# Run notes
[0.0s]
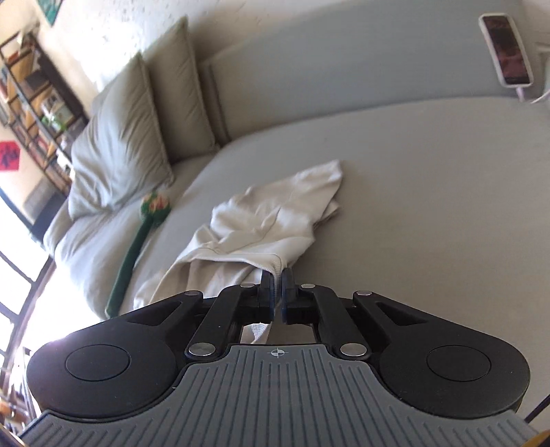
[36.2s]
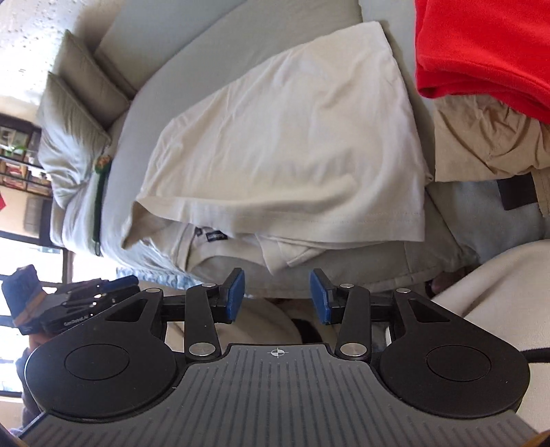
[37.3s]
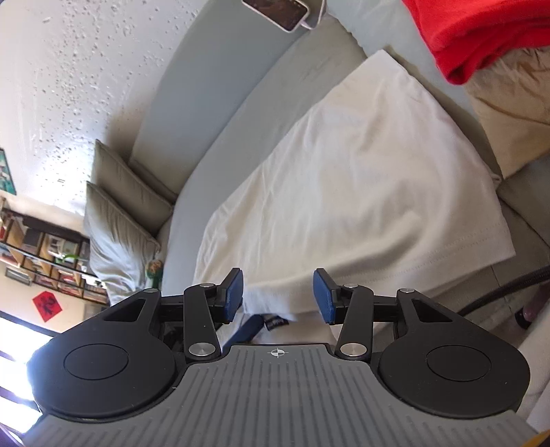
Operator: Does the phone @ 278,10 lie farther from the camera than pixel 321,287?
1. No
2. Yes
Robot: 2. Yes
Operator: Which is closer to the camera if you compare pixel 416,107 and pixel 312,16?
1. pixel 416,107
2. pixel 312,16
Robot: 1. pixel 416,107
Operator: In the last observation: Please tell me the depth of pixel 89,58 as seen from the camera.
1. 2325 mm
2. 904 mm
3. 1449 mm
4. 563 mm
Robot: 4. 563 mm
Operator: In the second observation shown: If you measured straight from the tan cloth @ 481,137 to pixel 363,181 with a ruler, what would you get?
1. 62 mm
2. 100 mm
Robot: 2. 100 mm
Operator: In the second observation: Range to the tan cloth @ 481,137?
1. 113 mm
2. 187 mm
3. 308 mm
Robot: 1. 113 mm
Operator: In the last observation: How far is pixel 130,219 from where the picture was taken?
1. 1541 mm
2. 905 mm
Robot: 2. 905 mm
